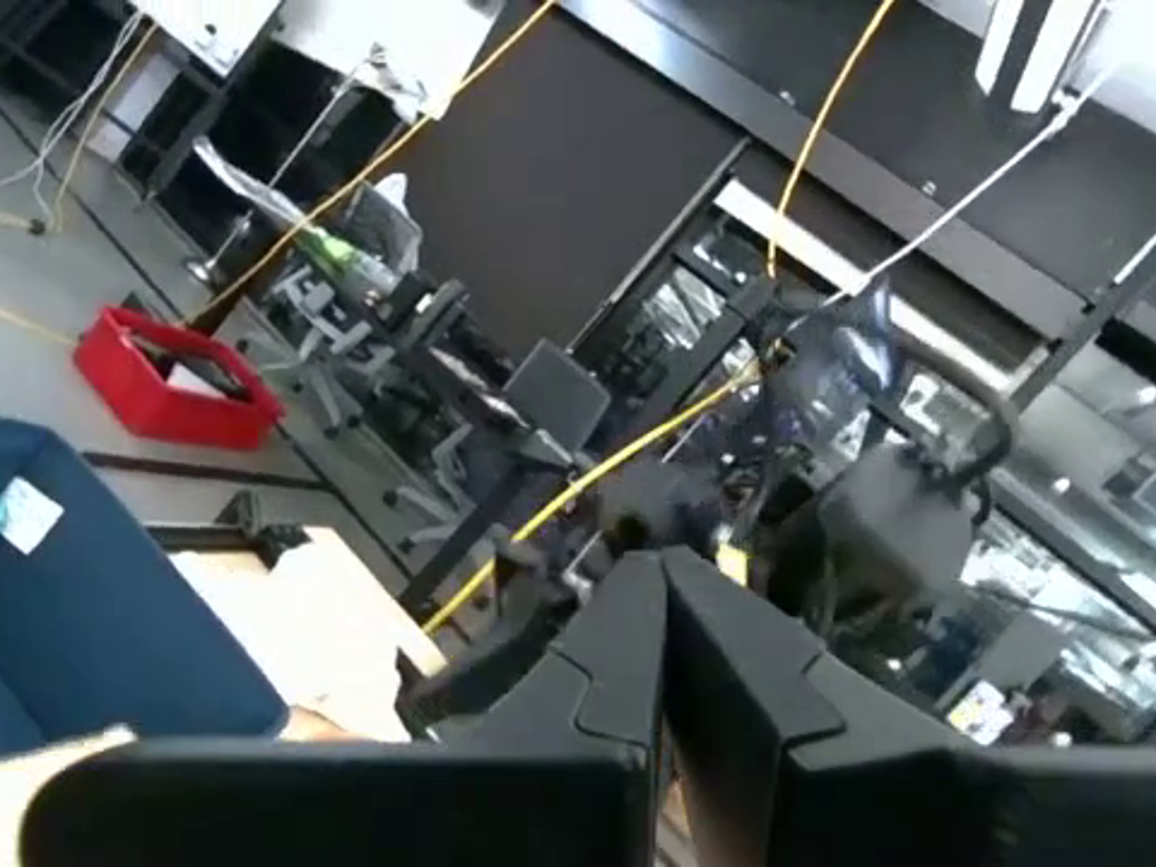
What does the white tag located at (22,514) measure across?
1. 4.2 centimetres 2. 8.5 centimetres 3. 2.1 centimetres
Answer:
1. 4.2 centimetres
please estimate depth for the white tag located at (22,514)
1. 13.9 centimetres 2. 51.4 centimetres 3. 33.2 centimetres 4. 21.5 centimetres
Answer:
2. 51.4 centimetres
